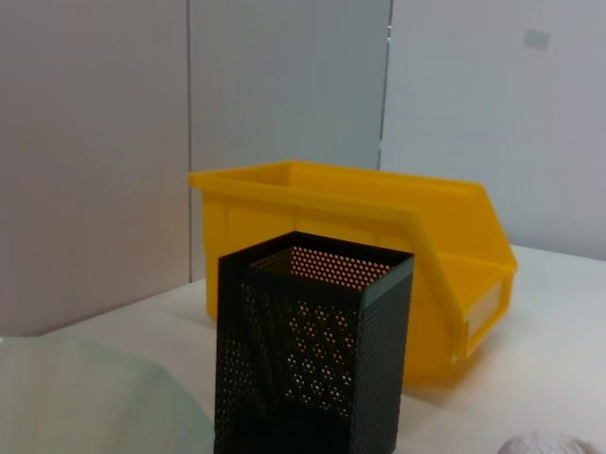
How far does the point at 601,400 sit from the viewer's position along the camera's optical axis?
1.225 ft

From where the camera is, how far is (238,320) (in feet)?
0.851

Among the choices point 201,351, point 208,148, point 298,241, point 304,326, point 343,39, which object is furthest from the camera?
point 343,39

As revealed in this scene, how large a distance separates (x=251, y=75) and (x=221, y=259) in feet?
1.197

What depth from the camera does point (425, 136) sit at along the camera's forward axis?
82.4 centimetres

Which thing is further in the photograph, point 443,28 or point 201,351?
point 443,28

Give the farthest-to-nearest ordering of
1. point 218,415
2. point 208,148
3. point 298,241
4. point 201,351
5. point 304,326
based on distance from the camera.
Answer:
point 208,148, point 201,351, point 298,241, point 218,415, point 304,326

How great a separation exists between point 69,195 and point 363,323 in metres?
0.284

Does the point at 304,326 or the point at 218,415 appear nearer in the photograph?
the point at 304,326

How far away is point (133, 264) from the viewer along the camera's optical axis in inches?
19.44

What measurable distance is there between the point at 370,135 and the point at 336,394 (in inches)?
24.48

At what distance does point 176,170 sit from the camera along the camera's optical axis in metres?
0.518

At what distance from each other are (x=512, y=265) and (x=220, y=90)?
1.000 feet

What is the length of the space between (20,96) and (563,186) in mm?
641

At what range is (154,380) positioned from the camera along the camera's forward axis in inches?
10.56

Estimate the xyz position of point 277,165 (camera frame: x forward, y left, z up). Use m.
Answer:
(0.519, 0.017, 0.059)

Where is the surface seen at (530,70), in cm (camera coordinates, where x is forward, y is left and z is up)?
(74.1, -29.8, 20.4)

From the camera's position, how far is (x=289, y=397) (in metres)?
0.254

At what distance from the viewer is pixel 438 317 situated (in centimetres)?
35.1

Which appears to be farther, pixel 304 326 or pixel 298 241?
pixel 298 241

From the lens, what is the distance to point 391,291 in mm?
263

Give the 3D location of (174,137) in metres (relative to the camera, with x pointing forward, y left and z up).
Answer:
(0.509, 0.107, 0.082)

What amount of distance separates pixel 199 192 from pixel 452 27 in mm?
445
